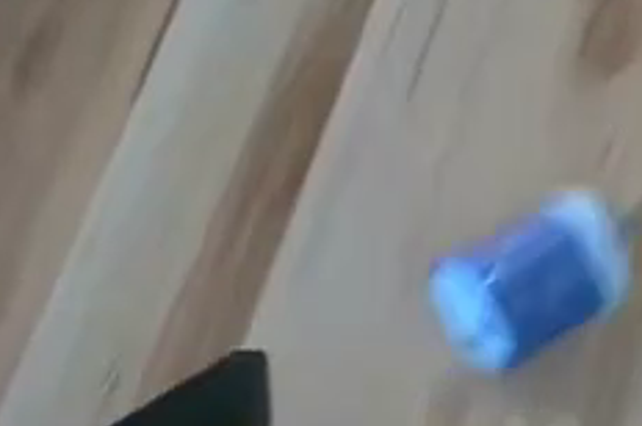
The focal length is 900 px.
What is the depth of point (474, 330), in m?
0.207
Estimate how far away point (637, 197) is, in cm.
24.7
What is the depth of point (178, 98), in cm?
21.5
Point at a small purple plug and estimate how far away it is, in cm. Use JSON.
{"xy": [529, 278], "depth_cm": 20.4}
